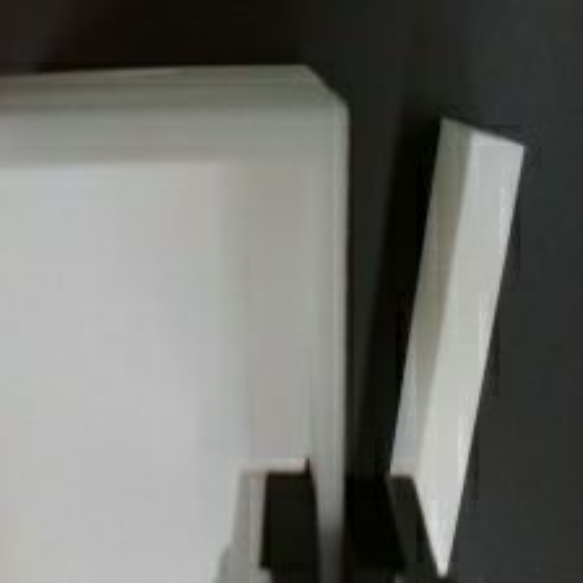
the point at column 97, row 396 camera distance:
5.6 inches
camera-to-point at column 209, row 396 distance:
5.7 inches
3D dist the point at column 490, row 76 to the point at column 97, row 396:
6.8 inches
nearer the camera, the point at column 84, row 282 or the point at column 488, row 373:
the point at column 84, row 282
